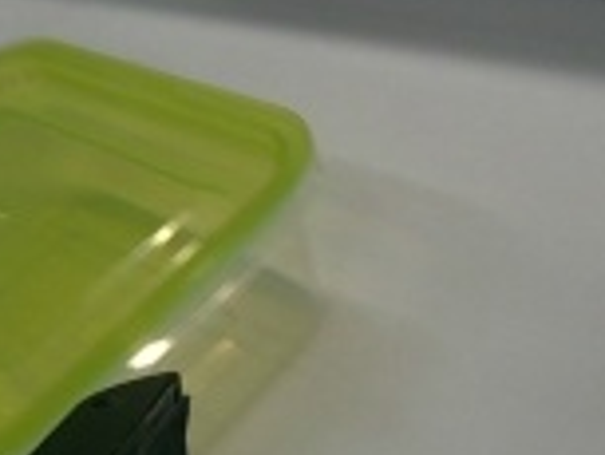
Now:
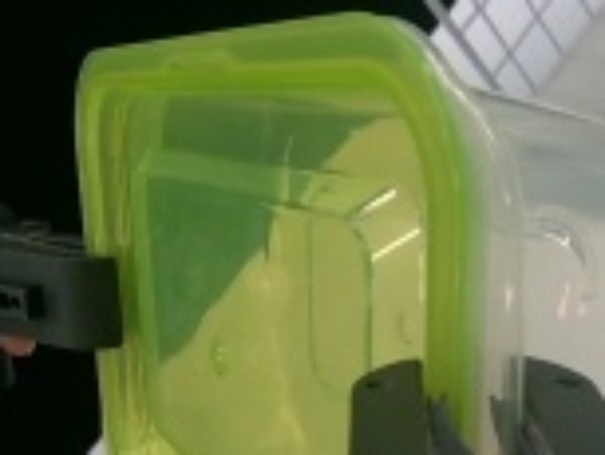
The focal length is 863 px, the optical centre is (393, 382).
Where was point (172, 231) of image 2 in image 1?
moved
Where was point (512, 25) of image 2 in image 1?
out of view
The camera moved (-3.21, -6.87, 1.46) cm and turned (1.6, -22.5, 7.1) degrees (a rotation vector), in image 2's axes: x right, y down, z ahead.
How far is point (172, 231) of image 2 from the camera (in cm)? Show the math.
Match in image 1: it moved, so can't triangulate
Depth by eye: about 20.6 cm
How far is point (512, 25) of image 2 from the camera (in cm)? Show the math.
Match in image 1: out of view, so can't triangulate
Depth by eye: about 47.0 cm
